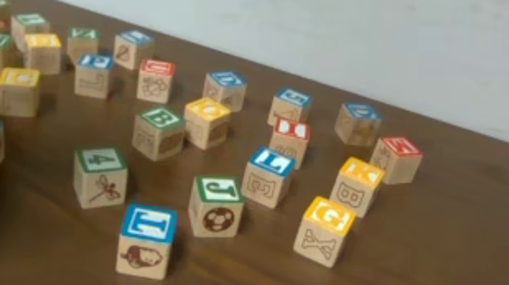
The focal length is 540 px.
**In image pixels, stepping by dx = x of the yellow-faced cube at <326, 221> minus x of the blue-edged cube at <147, 229> moves you which way, left or right?**
Right

**The blue-edged cube at <147, 229> would linger in the frame longest under a pan in which direction, left or right?**
Left

